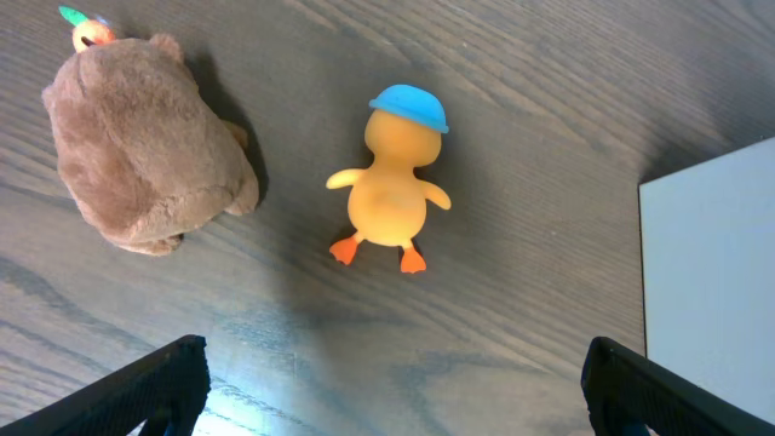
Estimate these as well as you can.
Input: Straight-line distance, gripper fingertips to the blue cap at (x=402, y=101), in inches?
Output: 7.1
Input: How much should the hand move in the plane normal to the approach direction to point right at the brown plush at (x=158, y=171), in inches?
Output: left: 4.2 and up: 0.5
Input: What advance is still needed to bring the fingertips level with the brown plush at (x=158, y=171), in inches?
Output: 3.9
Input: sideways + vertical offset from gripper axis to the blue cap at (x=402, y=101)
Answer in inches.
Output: right: 0.3 and up: 1.2
